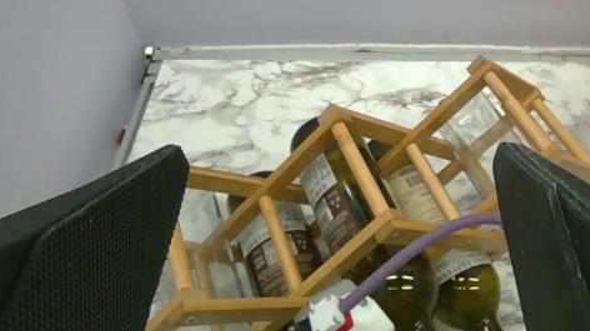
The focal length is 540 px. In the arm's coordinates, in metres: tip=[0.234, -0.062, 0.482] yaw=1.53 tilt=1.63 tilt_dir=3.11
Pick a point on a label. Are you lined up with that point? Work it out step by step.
Label: at (459, 260)
Where the gripper would land, going straight down: below the image
Offset right in the image ≈ 0.099 m
Offset up in the image ≈ 0.139 m
Image right, in the arm's axes = (cos(yaw), sin(yaw)) = (cos(1.53), sin(1.53)) = (0.041, 0.999)
Image up, in the arm's axes = (-sin(yaw), cos(yaw)) = (-0.999, 0.041)
Move = offset right × image right + offset up × image up = 0.099 × (0.041, 0.999) + 0.139 × (-0.999, 0.041) = (-0.135, 0.105) m
New position = tip + move = (0.234, -0.062) + (-0.135, 0.105) = (0.099, 0.043) m
Distance to move = √((-0.135)² + 0.105²) = 0.171 m
Lined up (within 0.02 m)? 0.171 ≥ 0.02, so no
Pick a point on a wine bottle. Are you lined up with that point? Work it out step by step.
Wine bottle: at (256, 242)
Where the gripper would land, going straight down: below the image
Offset right in the image ≈ -0.090 m
Offset up in the image ≈ 0.156 m
Image right, in the arm's axes = (cos(yaw), sin(yaw)) = (cos(1.53), sin(1.53)) = (0.041, 0.999)
Image up, in the arm's axes = (-sin(yaw), cos(yaw)) = (-0.999, 0.041)
Move = offset right × image right + offset up × image up = -0.090 × (0.041, 0.999) + 0.156 × (-0.999, 0.041) = (-0.160, -0.084) m
New position = tip + move = (0.234, -0.062) + (-0.160, -0.084) = (0.074, -0.146) m
Distance to move = √((-0.160)² + (-0.084)²) = 0.181 m
Lined up (within 0.02 m)? 0.181 ≥ 0.02, so no
